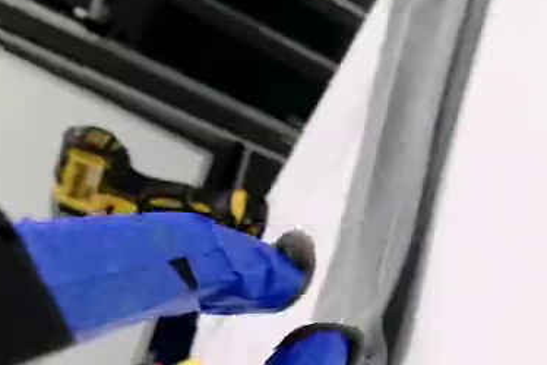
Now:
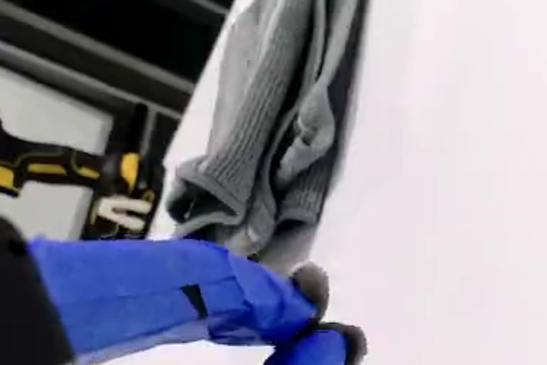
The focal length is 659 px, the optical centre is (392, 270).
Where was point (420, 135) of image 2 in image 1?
[542, 186]
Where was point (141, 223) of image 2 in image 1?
hidden
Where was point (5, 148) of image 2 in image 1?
[130, 183]
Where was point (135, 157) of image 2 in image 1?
[243, 195]
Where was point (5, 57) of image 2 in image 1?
[123, 98]
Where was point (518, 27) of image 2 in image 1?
out of view
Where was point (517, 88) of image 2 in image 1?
out of view
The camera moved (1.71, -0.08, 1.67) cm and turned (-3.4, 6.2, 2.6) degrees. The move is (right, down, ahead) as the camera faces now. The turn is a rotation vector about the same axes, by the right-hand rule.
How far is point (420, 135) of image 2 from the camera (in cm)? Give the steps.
Same point in image 1: (542, 186)
Lens distortion: small
Without the rotation = (542, 186) rotated by (3.4, -6.2, -2.6) degrees = (465, 143)
Shift in x = 465 - 420 = 45 px
Pixels from centre = 465 - 392 = 73 px
Depth = (focal length · move right - pixels from centre · move ahead) / shift = (659 · 1.71 - 73 · 1.67) / 45 = (1126.89 - 121.91) / 45 = 1004.98 / 45 = 22.3 cm
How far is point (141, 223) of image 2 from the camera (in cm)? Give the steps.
Same point in image 1: hidden, so can't triangulate
Depth ≈ 58.4 cm
